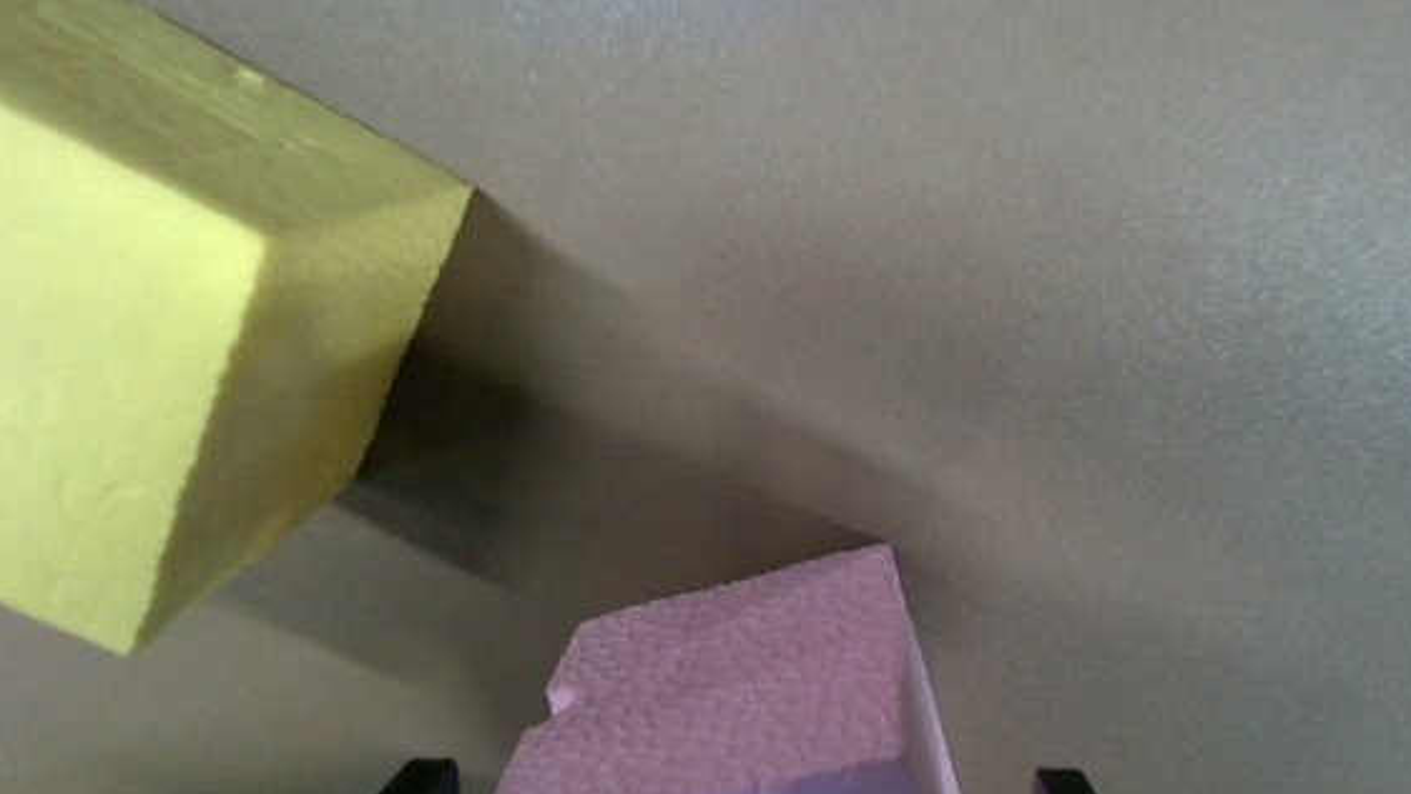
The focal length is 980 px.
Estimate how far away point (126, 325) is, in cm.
10.4
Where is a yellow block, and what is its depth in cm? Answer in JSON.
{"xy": [224, 252], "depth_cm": 10.1}
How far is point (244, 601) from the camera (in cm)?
18.5
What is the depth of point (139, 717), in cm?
19.5
